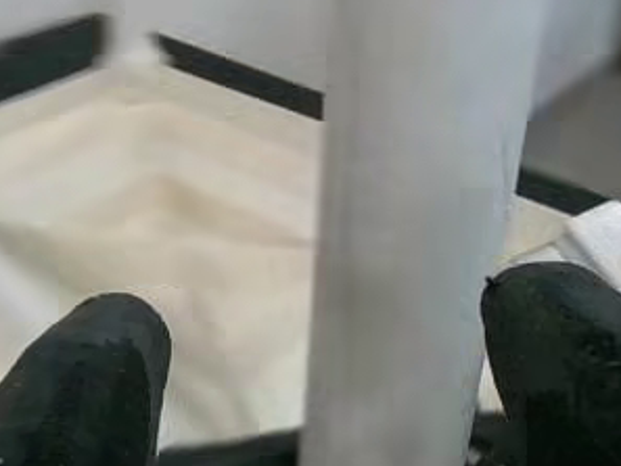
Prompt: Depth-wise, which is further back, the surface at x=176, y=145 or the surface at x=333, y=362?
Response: the surface at x=176, y=145

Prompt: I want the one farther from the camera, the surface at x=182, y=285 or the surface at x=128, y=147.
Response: the surface at x=128, y=147

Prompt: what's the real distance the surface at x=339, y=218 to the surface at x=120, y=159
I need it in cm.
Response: 48.1 centimeters

